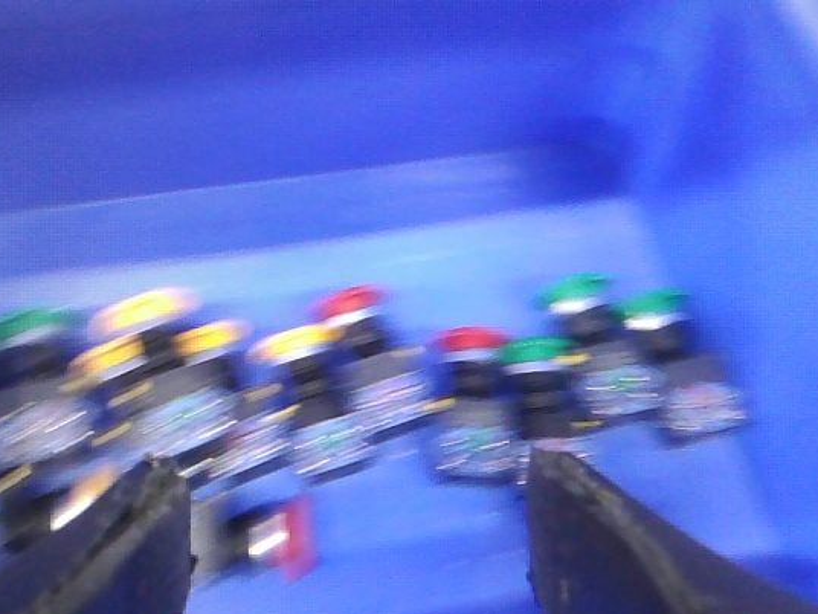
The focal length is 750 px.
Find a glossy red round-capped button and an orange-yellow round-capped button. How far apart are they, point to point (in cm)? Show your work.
Glossy red round-capped button: at (469, 336), depth ≈ 38.1 cm
Orange-yellow round-capped button: at (164, 304), depth ≈ 35.0 cm
Difference in the image plane ≈ 14.8 cm
Depth difference = 38.1 - 35.0 = 3.1 cm
Distance = √(difference in the image plane² + depth difference²) = √(14.8² + 3.1²) = 15.1 cm
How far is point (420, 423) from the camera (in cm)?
37.7
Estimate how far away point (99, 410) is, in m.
0.37
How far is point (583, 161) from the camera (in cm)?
46.5
